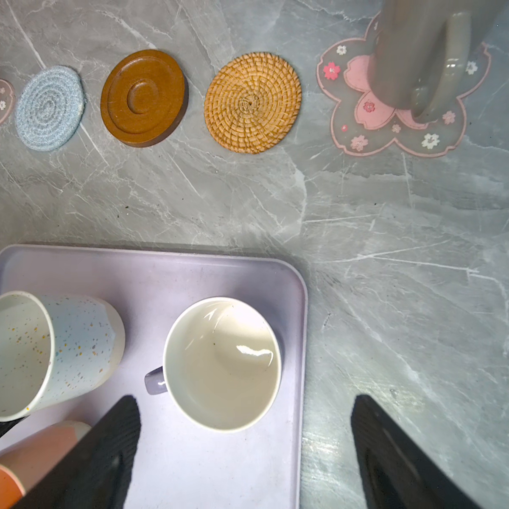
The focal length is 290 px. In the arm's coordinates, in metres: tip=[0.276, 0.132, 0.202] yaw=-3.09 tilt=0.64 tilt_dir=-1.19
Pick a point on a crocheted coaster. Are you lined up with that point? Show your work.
Crocheted coaster: at (253, 99)
Where the gripper would land if lowered straight down: (278, 347)
Offset right in the image ~ -0.031 m
Offset up in the image ~ 0.226 m
Image right, in the arm's axes = (cos(yaw), sin(yaw)) = (cos(-3.09), sin(-3.09)) = (-0.999, -0.052)
Image up, in the arm's axes = (-sin(yaw), cos(yaw)) = (0.052, -0.999)
Move = offset right * image right + offset up * image up = -0.031 * (-0.999, -0.052) + 0.226 * (0.052, -0.999) = (0.043, -0.224) m
New position = tip + move = (0.276, 0.132) + (0.043, -0.224) = (0.319, -0.092) m
Length of the move = sqrt(0.043**2 + (-0.224)**2) = 0.228 m
Lined up (within 0.02 m)? 0.228 >= 0.02, so no
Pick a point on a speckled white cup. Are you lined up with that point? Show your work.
Speckled white cup: at (21, 329)
Where the gripper would land if lowered straight down: (278, 347)
Offset right in the image ~ -0.240 m
Offset up in the image ~ 0.003 m
Image right, in the arm's axes = (cos(yaw), sin(yaw)) = (cos(-3.09), sin(-3.09)) = (-0.999, -0.052)
Image up, in the arm's axes = (-sin(yaw), cos(yaw)) = (0.052, -0.999)
Move = offset right * image right + offset up * image up = -0.240 * (-0.999, -0.052) + 0.003 * (0.052, -0.999) = (0.240, 0.009) m
New position = tip + move = (0.276, 0.132) + (0.240, 0.009) = (0.516, 0.141) m
Length of the move = sqrt(0.240**2 + 0.009**2) = 0.240 m
Lined up (within 0.02 m)? 0.240 >= 0.02, so no
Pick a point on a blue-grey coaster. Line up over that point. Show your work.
Blue-grey coaster: at (52, 99)
Where the gripper would land if lowered straight down: (278, 347)
Offset right in the image ~ -0.294 m
Offset up in the image ~ 0.265 m
Image right, in the arm's axes = (cos(yaw), sin(yaw)) = (cos(-3.09), sin(-3.09)) = (-0.999, -0.052)
Image up, in the arm's axes = (-sin(yaw), cos(yaw)) = (0.052, -0.999)
Move = offset right * image right + offset up * image up = -0.294 * (-0.999, -0.052) + 0.265 * (0.052, -0.999) = (0.307, -0.249) m
New position = tip + move = (0.276, 0.132) + (0.307, -0.249) = (0.583, -0.117) m
Length of the move = sqrt(0.307**2 + (-0.249)**2) = 0.395 m
Lined up before the move (within 0.02 m)? 0.395 >= 0.02, so no
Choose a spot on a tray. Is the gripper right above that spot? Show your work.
Tray: at (196, 467)
Where the gripper would land if lowered straight down: (278, 347)
Offset right in the image ~ -0.094 m
Offset up in the image ~ -0.126 m
Image right, in the arm's axes = (cos(yaw), sin(yaw)) = (cos(-3.09), sin(-3.09)) = (-0.999, -0.052)
Image up, in the arm's axes = (-sin(yaw), cos(yaw)) = (0.052, -0.999)
Move = offset right * image right + offset up * image up = -0.094 * (-0.999, -0.052) + (-0.126) * (0.052, -0.999) = (0.087, 0.131) m
New position = tip + move = (0.276, 0.132) + (0.087, 0.131) = (0.363, 0.263) m
Length of the move = sqrt(0.087**2 + 0.131**2) = 0.157 m
Lined up (within 0.02 m)? 0.157 >= 0.02, so no
